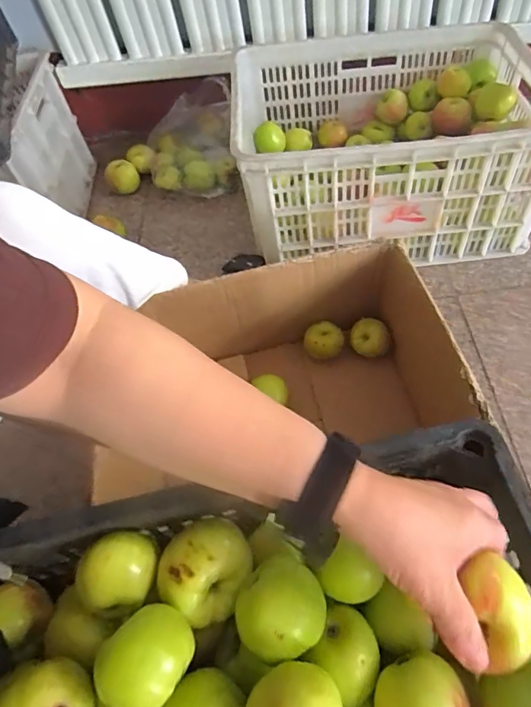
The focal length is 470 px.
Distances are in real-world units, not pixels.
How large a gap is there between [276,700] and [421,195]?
2.207 ft

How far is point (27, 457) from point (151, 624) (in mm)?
509

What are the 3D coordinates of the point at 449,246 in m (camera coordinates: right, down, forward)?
(0.356, -0.211, 0.839)

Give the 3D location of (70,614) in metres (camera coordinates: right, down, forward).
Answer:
(-0.148, 0.198, 0.415)

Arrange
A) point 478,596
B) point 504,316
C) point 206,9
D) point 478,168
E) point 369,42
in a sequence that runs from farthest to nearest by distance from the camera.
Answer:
point 206,9 → point 369,42 → point 504,316 → point 478,168 → point 478,596

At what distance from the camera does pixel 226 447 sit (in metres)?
0.296

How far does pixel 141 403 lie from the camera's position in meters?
0.300

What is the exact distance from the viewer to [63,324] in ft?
0.922

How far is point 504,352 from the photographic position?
75.3cm

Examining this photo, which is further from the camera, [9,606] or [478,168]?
[478,168]

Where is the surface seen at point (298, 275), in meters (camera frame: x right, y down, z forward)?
(0.051, -0.119, 0.665)

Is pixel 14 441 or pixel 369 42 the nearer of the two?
pixel 14 441

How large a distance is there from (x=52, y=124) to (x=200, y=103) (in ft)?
1.069

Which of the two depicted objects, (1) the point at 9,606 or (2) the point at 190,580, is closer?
(2) the point at 190,580

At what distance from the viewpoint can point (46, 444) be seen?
0.792 meters

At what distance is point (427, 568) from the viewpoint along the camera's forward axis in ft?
0.898

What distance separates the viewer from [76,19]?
95.5 cm

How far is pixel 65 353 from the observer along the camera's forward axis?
29.1 centimetres

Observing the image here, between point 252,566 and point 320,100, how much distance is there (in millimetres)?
915

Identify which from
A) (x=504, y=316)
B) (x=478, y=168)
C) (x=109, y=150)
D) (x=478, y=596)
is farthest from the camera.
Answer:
(x=109, y=150)

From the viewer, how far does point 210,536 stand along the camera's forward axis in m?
0.399

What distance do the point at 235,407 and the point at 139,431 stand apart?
5.9cm

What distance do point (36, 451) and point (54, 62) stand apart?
0.828m
